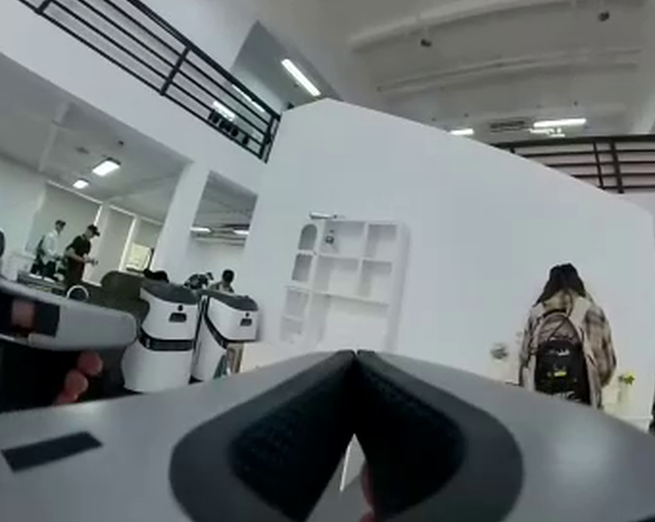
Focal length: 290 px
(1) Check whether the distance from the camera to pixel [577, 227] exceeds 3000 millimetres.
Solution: No
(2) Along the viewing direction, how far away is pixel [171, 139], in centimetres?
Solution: About 268.0 centimetres
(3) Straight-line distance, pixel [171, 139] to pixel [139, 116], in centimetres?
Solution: About 40.5 centimetres
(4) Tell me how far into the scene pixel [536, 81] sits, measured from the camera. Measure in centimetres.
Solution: About 408.0 centimetres
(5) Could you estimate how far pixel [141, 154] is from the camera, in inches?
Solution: About 134.4 inches
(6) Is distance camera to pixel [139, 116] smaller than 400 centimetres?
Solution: Yes
